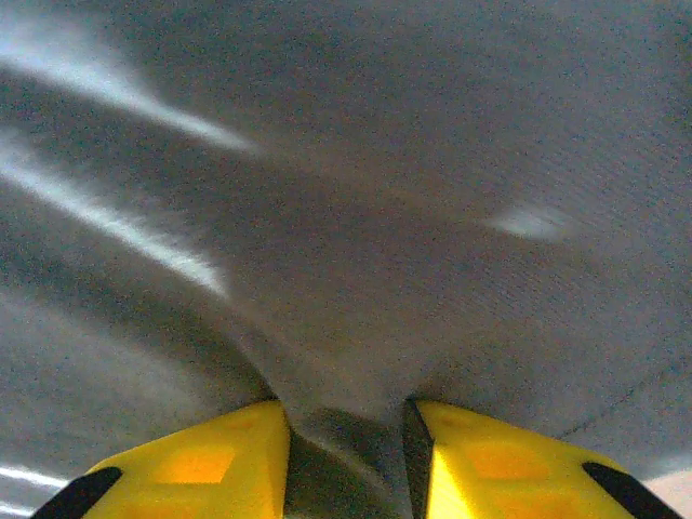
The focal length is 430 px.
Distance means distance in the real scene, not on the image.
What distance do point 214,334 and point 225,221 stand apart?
2.5 cm

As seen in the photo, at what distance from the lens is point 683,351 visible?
8.0cm

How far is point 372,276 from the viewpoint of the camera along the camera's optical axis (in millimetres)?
69

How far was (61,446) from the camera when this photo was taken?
0.106 m

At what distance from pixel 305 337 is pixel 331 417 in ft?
0.082

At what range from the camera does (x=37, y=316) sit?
7.6 cm

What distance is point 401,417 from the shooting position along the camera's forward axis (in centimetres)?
9.3

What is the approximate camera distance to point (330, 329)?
0.077 m

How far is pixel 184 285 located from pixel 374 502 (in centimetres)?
7.1

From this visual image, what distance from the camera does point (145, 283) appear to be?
0.233 ft

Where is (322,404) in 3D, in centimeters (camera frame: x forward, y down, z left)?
(9.1, 3.1, 0.4)

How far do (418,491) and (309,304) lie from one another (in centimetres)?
4.3

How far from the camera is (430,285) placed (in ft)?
0.229

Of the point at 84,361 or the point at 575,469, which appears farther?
the point at 84,361

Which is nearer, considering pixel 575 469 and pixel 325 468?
pixel 575 469

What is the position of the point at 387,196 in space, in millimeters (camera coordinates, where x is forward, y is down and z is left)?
(60, -9, -7)

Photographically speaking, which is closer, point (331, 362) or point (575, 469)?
point (575, 469)

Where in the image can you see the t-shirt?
(378, 249)
